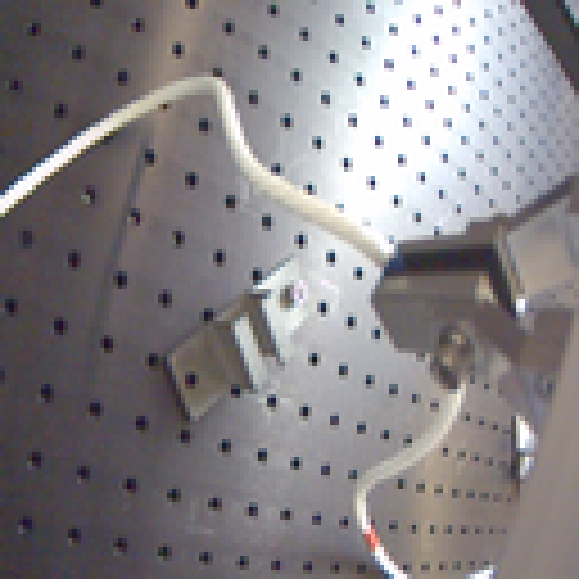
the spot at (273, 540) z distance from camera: 10.7 in
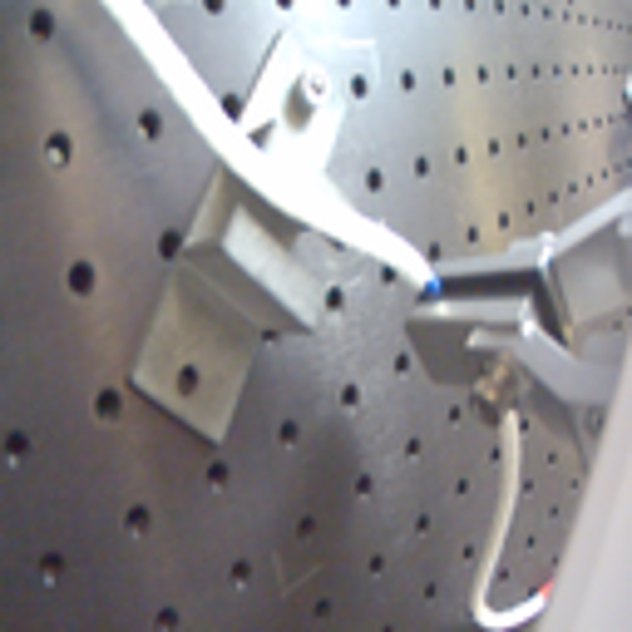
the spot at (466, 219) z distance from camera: 8.0 in
